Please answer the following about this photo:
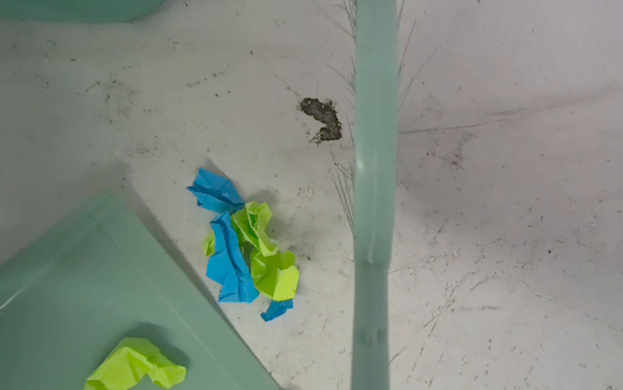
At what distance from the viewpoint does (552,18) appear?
0.930 feet

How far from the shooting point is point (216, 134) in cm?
27.0

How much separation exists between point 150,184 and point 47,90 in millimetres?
80

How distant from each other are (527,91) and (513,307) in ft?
0.44

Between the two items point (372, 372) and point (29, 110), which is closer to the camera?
point (372, 372)

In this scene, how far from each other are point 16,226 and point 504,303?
0.924 ft

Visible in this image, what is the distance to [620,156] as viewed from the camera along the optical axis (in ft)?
0.88

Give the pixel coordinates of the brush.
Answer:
(376,112)

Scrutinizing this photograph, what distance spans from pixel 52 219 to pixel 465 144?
24.6 centimetres

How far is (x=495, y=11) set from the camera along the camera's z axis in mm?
284

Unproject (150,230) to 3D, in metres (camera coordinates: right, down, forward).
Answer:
(-0.089, 0.018, 0.260)

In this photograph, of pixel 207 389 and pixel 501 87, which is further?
pixel 501 87

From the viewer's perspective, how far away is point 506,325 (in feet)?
0.82

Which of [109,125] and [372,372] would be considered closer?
[372,372]

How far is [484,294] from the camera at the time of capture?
0.25m

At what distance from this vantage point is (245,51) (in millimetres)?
278

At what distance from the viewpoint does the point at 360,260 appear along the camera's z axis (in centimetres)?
9.9

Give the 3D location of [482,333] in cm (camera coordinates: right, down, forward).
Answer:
(10.4, 7.7, 25.1)

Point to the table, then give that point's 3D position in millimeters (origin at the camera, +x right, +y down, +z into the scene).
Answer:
[622,279], at (200, 51, 255)
